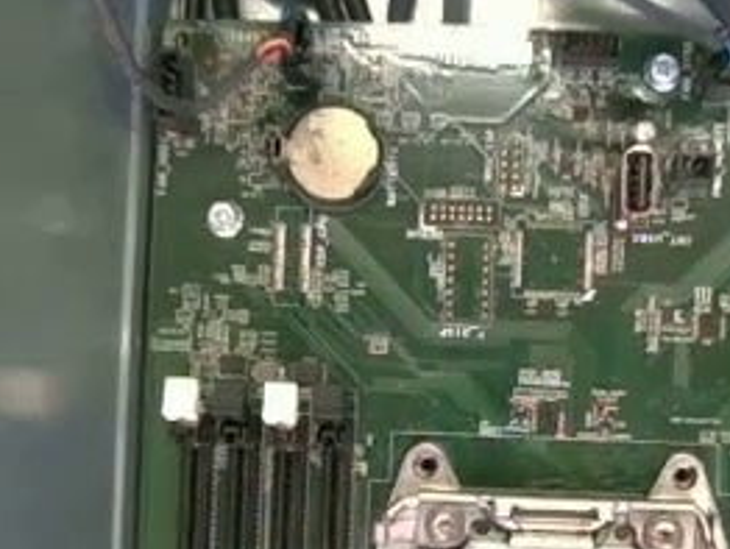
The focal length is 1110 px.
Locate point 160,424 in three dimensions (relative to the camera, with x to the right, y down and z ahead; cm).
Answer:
(-4.4, 3.3, 24.5)

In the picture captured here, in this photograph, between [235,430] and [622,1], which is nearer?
[235,430]

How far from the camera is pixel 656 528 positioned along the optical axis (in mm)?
223

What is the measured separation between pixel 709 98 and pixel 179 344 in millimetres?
127

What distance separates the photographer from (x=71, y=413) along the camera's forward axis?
21.5 centimetres

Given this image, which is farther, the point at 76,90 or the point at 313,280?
the point at 313,280

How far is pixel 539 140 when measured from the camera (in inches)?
9.58

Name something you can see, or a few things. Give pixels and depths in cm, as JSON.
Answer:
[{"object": "cpu cover", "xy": [544, 528], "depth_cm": 22.7}]

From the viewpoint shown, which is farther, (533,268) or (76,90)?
(533,268)

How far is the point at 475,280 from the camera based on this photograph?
9.50 inches

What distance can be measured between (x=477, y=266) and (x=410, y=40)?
52mm

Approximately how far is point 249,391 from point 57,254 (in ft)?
0.179

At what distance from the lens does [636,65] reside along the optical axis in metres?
0.243

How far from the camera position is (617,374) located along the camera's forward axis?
0.235m

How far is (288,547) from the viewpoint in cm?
23.7

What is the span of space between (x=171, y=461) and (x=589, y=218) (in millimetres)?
105

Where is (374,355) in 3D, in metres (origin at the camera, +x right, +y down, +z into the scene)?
(0.002, 0.018, 0.242)

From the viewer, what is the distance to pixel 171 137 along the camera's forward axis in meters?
0.253
